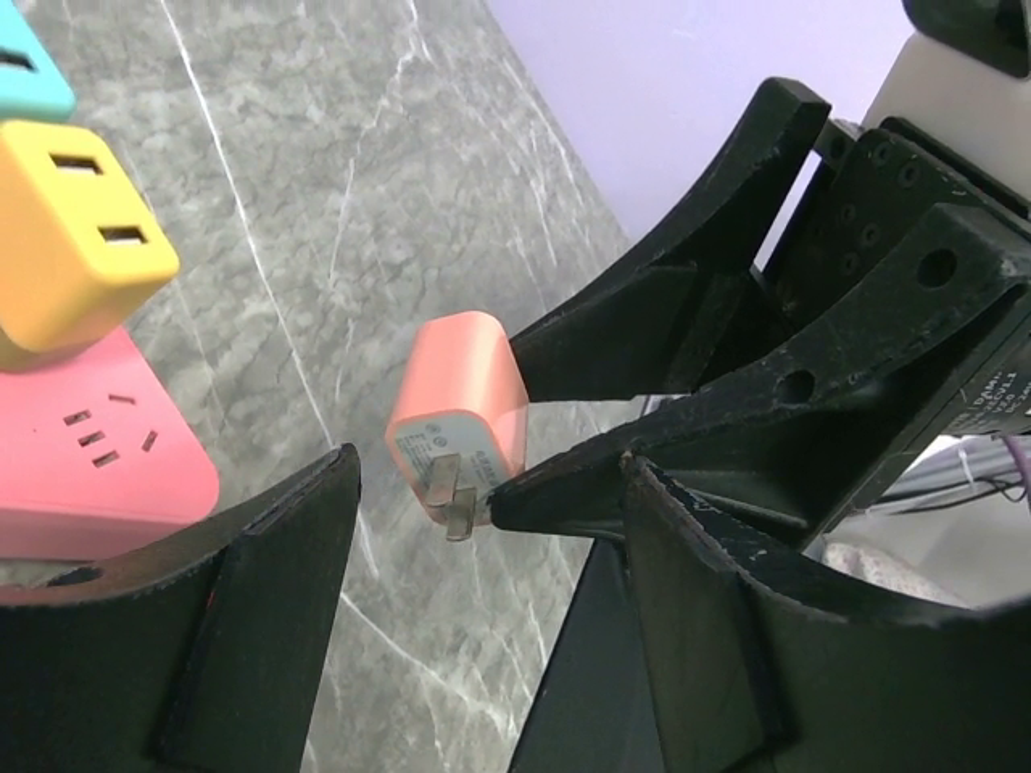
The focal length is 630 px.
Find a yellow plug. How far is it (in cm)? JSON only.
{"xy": [87, 253], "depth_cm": 13.1}
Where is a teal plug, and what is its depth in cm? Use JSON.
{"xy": [37, 92], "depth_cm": 13.7}
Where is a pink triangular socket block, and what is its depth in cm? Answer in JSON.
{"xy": [105, 467], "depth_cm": 16.0}
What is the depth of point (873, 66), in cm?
53.5
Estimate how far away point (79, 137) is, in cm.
14.2
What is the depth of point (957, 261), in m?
0.11
